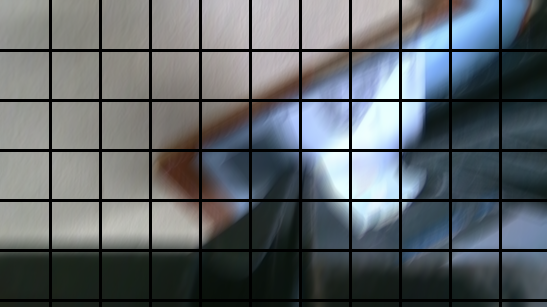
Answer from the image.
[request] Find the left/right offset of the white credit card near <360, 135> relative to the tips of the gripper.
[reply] Right 2.2 cm.
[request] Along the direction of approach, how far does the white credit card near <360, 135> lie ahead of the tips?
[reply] Approx. 1.3 cm.
